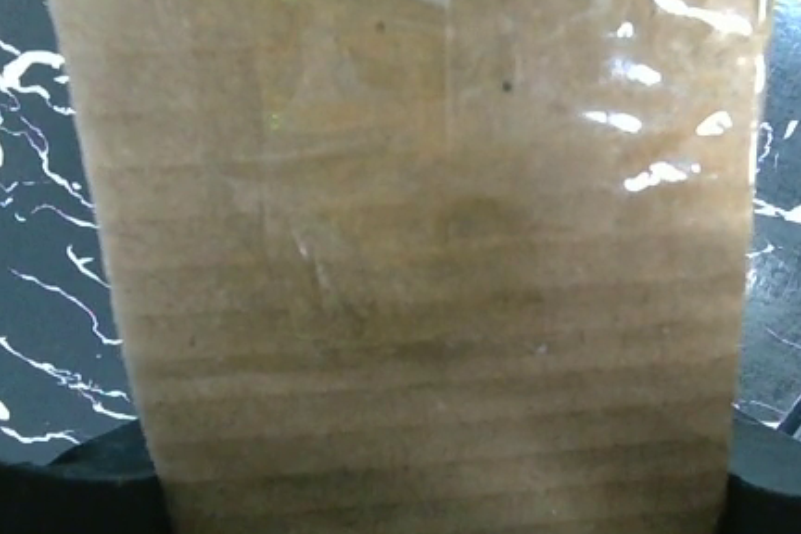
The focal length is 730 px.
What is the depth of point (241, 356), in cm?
6.9
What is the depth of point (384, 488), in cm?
7.3
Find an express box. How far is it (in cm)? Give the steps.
Location: (438, 241)
Endpoints: (114, 311), (747, 250)
Span in the image = √((747 - 114)² + (311 - 250)²) = 636 px
Actual span ≈ 6.0 cm
Depth = focal length × actual span / span in the image = 730 × 6.0 / 636 = 6.9 cm
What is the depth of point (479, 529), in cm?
7.5
